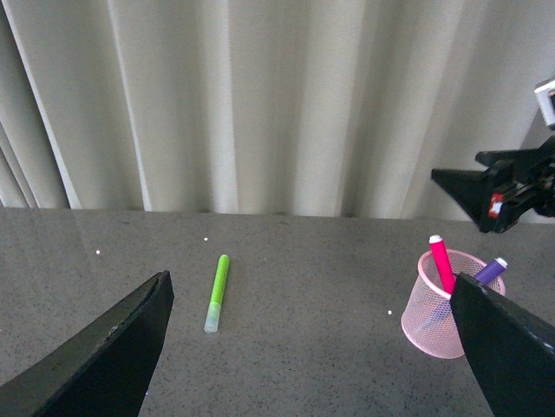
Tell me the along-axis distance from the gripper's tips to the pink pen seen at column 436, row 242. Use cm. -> 20 centimetres.
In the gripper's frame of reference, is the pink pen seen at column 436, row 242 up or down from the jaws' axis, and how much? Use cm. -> 13 centimetres down.
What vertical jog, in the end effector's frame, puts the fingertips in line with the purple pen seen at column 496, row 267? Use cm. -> 15 centimetres down.
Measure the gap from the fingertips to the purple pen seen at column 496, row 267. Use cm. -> 32 centimetres.
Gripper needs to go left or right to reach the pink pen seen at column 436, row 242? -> Right.
